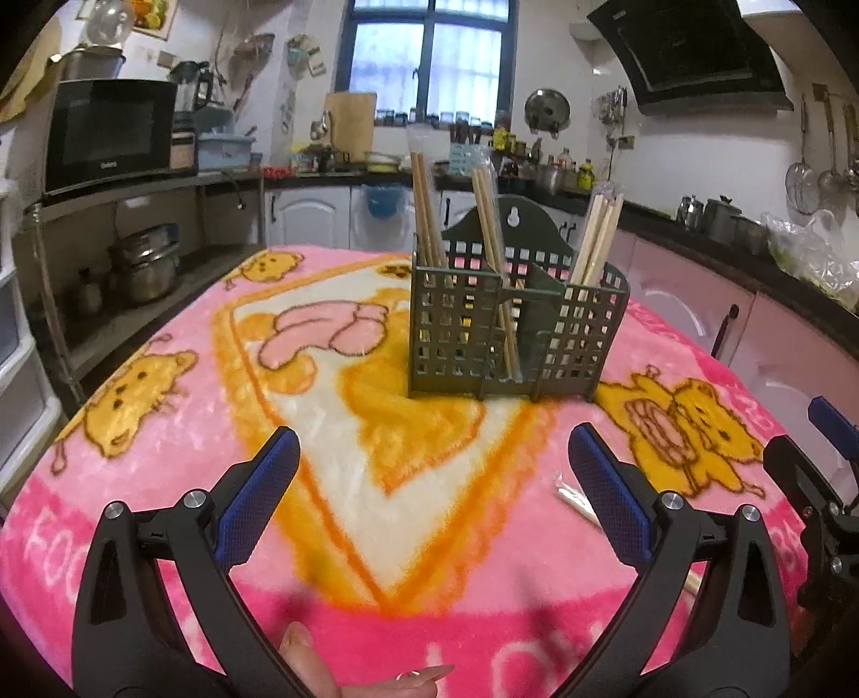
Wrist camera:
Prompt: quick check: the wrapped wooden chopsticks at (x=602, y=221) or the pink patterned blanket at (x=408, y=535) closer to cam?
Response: the pink patterned blanket

